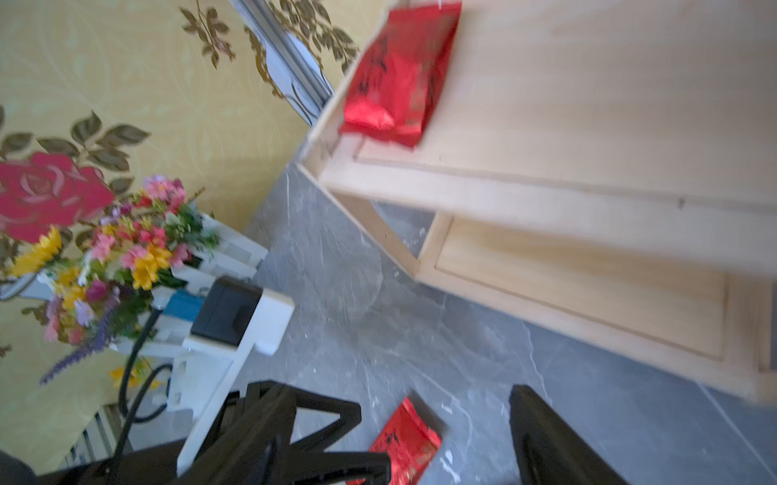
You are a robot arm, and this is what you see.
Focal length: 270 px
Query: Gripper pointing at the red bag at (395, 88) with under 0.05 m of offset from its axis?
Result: no
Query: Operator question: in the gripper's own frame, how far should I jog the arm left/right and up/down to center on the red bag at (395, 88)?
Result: left by 0.1 in, up by 3.7 in
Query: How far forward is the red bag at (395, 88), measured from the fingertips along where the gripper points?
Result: 5.0 in
